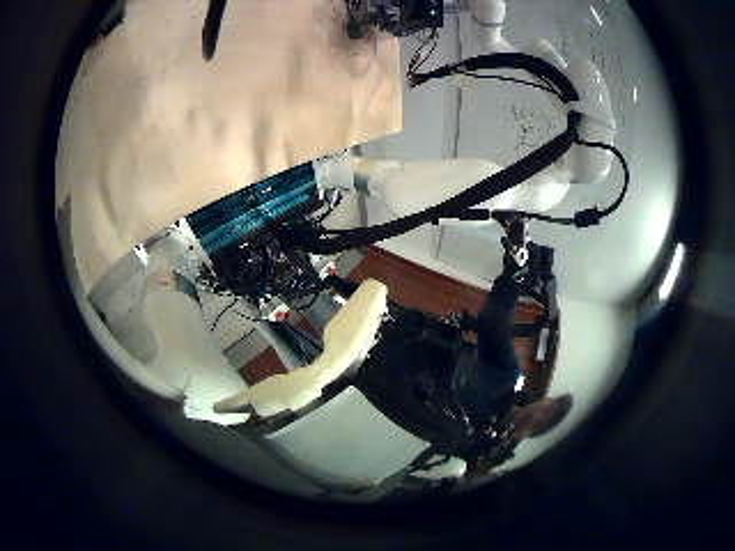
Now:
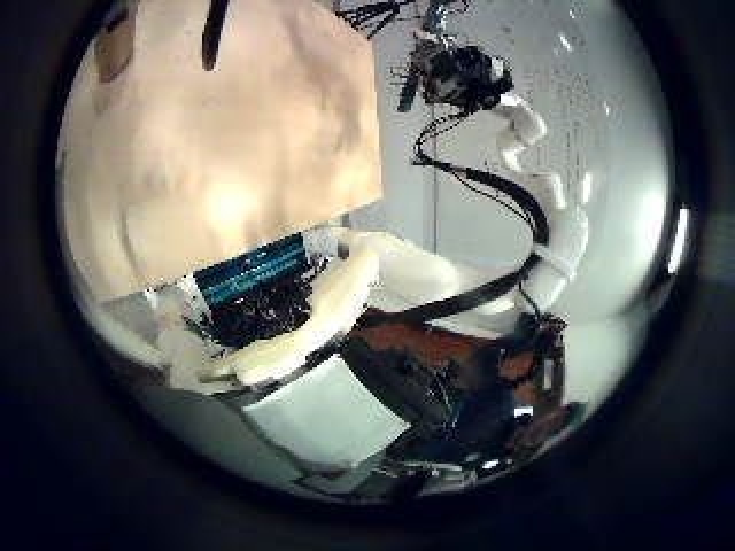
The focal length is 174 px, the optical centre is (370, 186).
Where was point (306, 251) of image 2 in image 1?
[318, 185]
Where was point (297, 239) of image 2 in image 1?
[308, 171]
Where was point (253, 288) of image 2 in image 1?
[260, 229]
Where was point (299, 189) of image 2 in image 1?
[310, 109]
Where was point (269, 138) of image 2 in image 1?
[273, 48]
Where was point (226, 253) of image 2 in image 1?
[223, 189]
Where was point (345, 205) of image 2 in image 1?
[362, 134]
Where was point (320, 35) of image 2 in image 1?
out of view
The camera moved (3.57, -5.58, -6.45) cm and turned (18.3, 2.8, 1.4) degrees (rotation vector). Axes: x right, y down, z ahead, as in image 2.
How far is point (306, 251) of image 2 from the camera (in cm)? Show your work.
Same point in image 1: (318, 185)
Lens distortion: small
Without the rotation = (318, 185) rotated by (-18.3, -2.8, -1.4) degrees = (306, 244)
Disparity in y = 244 - 251 = -7 px, too small to triangulate
Depth by eye ≈ 50.1 cm
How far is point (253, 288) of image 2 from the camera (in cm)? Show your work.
Same point in image 1: (260, 229)
Lens distortion: too large to triangulate
Depth by eye ≈ 36.4 cm
